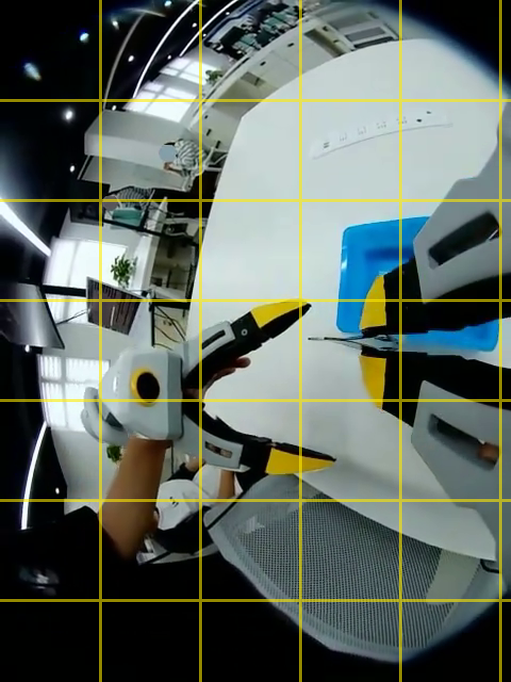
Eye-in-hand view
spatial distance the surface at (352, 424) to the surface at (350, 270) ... 187 millimetres.
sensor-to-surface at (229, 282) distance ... 518 millimetres.
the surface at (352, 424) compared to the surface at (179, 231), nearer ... The surface at (352, 424).
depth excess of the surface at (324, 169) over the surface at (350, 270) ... 79 millimetres.
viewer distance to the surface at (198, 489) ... 743 millimetres.
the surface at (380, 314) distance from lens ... 85 millimetres.
